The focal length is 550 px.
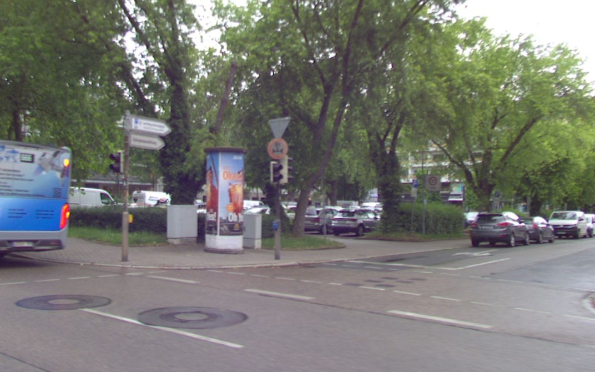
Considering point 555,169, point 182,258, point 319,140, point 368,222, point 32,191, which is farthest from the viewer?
point 555,169

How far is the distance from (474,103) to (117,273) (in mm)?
20751

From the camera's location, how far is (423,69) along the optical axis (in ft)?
92.1

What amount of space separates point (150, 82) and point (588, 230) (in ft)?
116

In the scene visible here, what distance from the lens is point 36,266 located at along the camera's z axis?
1289 centimetres

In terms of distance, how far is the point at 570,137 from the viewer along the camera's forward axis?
4551 cm

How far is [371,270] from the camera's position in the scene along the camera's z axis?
49.0 ft

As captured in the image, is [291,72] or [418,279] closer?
[418,279]

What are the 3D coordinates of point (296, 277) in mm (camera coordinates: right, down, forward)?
(-46, 2008, 12580)

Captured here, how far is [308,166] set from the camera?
24.3 metres

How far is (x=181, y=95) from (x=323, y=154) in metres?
7.73

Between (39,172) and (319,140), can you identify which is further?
(319,140)

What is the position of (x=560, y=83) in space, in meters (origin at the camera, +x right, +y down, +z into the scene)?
(16.49, -6.34, 37.22)

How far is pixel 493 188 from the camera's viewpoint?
43.2 meters

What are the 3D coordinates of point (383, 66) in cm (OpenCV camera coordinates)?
(338, -466, 2272)

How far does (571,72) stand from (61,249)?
36381 mm

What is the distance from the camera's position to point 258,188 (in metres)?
23.9

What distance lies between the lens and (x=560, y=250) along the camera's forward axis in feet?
83.6

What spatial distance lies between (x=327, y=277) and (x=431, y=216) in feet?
68.1

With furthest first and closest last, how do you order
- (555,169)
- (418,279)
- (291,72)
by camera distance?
1. (555,169)
2. (291,72)
3. (418,279)

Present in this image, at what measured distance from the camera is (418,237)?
1174 inches

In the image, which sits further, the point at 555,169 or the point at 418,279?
the point at 555,169

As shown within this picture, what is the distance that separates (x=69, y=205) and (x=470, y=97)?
21.2m
